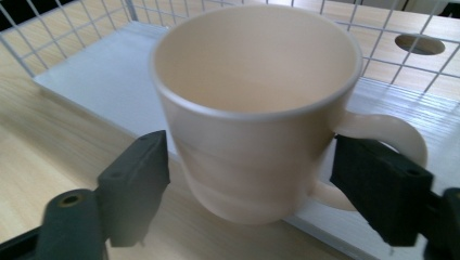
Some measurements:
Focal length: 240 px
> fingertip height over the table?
Roughly 65 mm
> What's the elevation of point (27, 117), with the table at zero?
Roughly 0 mm
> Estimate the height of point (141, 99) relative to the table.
Roughly 15 mm
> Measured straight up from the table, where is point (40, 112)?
Roughly 0 mm
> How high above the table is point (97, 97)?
Roughly 15 mm
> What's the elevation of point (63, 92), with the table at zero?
Roughly 15 mm
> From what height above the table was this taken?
Roughly 156 mm
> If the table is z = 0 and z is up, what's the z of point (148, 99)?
Roughly 15 mm
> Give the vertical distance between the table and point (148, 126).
Roughly 15 mm
